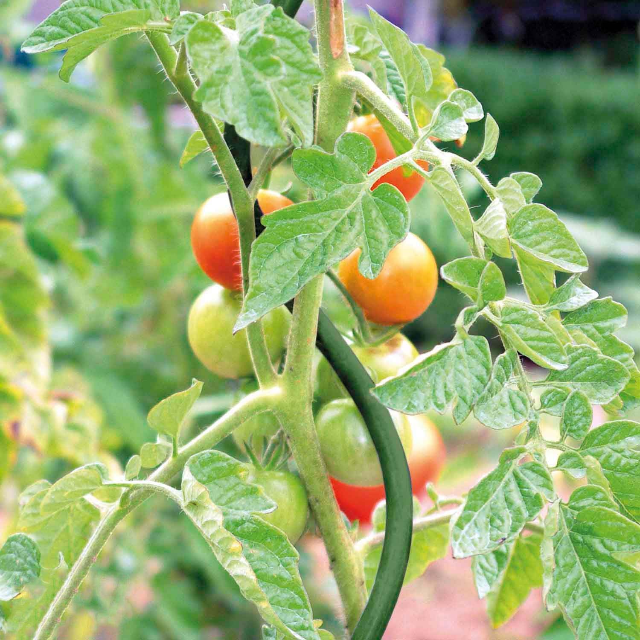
- does the green unripe tomato near <371, 362> exceed 80 cm in distance from the camera
True or false?
= False.
- the ripening tomato cluster further than 20 cm from cam
True or false?
= True.
- How distant is the orange tomato near <225, 236> from the spot at <618, 472>? (in cm)
= 15.6
- how far away is the green unripe tomato near <371, 362> from the red tomato near <418, 470>
(in cm)
= 5.4
- depth of the orange tomato near <225, 236>
(in cm)
= 40.7
